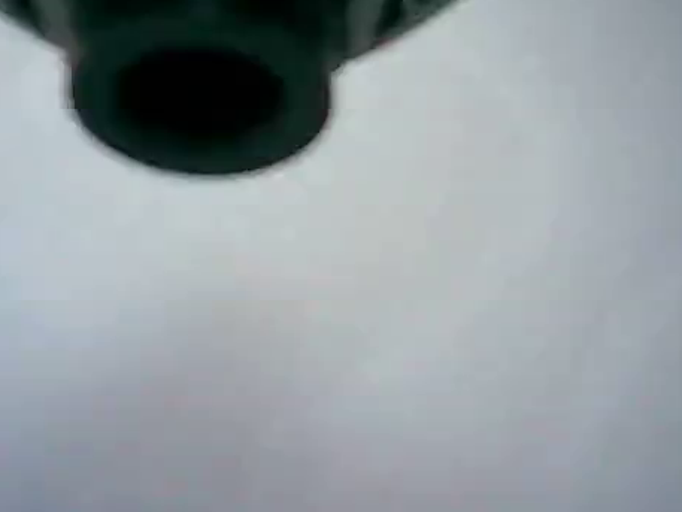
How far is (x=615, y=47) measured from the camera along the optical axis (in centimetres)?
15.1

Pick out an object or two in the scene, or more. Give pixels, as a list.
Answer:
- black sleeve [200, 90]

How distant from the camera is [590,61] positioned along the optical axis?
0.501ft

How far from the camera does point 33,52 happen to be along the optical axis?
0.16 m

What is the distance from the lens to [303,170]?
0.556 ft

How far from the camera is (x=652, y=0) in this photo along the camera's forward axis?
146 mm

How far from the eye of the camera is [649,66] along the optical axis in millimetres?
153

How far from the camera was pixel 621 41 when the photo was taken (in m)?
0.15
